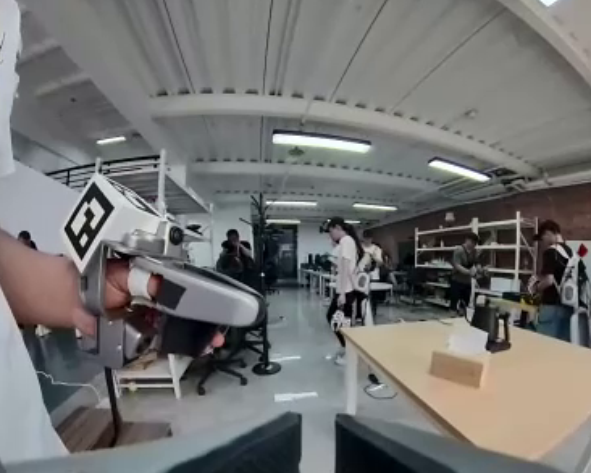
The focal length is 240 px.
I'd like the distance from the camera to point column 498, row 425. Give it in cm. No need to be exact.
32 cm.
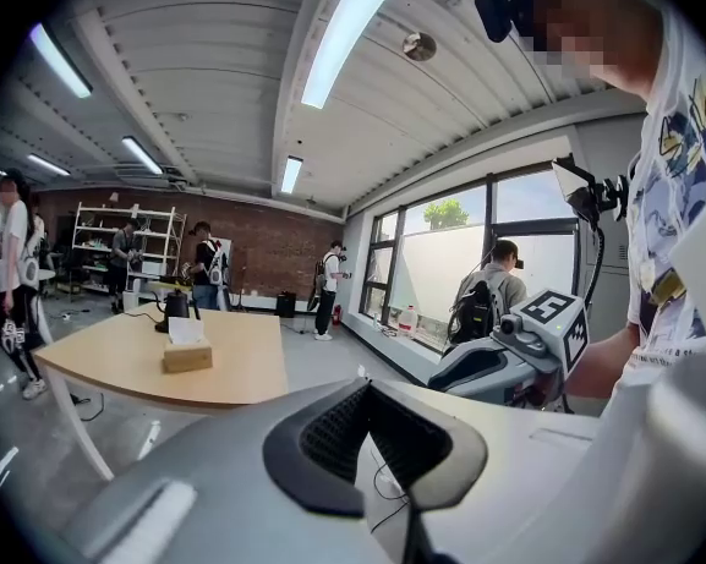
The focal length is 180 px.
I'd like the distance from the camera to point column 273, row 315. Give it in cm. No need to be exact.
411 cm.
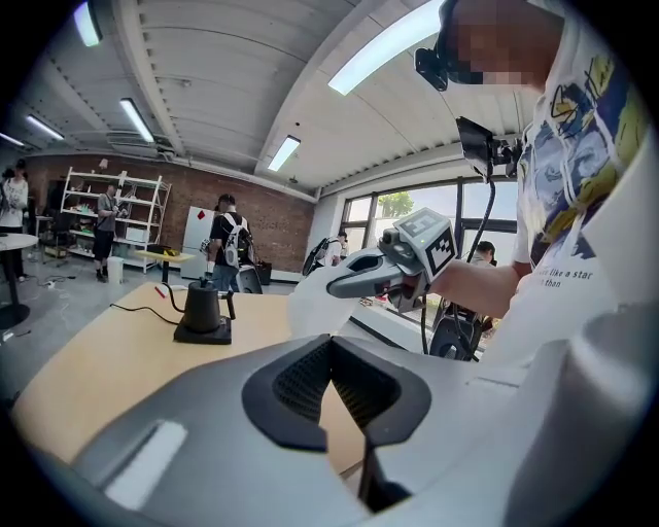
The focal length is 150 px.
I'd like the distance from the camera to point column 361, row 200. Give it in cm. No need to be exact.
346 cm.
